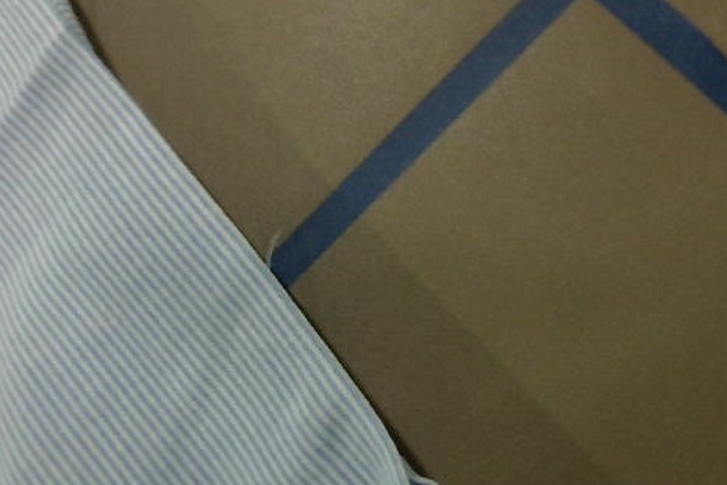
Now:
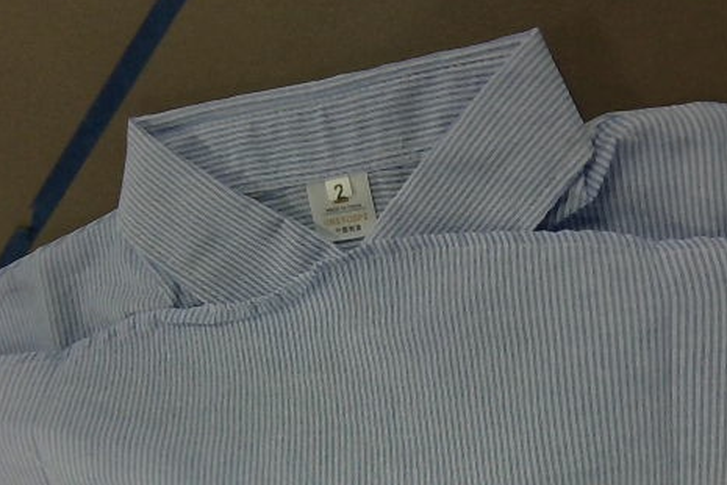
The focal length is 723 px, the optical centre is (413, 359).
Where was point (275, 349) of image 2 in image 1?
out of view
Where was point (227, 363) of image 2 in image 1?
out of view
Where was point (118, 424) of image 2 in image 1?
out of view
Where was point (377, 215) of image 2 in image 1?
out of view
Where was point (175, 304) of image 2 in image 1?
out of view
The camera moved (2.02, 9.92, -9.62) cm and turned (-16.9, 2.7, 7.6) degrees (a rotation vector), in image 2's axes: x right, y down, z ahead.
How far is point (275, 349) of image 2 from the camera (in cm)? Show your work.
Same point in image 1: out of view, so can't triangulate
Estimated depth ≈ 29.8 cm
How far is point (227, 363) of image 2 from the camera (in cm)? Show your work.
Same point in image 1: out of view, so can't triangulate
Estimated depth ≈ 30.5 cm
